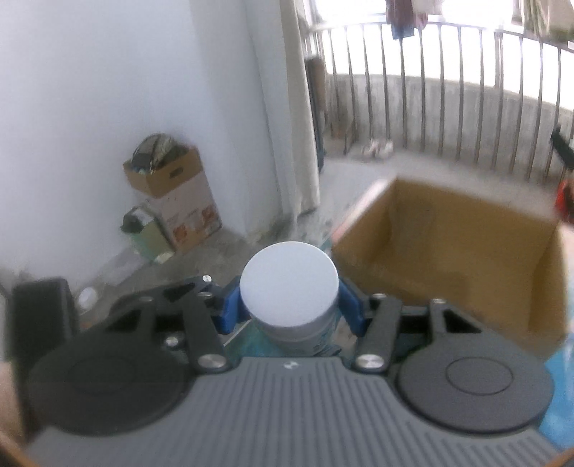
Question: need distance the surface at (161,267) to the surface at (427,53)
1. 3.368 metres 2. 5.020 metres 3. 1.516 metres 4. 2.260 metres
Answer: 4.

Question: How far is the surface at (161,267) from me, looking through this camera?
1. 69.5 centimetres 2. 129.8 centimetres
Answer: 2.

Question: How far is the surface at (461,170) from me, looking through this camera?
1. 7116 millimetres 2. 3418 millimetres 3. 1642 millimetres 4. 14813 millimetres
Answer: 3.

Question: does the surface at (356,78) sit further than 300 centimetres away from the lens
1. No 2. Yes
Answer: 1.

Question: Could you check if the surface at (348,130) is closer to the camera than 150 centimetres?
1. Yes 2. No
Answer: 2.

